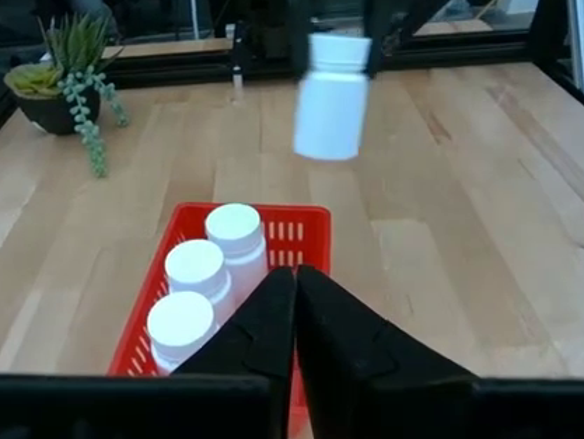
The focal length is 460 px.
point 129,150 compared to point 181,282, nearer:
point 181,282
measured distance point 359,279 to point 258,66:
14.8 in
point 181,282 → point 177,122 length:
13.3 in
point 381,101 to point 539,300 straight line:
12.3 in
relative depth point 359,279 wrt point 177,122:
-7.4 in
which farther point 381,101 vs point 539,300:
point 381,101
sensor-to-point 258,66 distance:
24.2 in
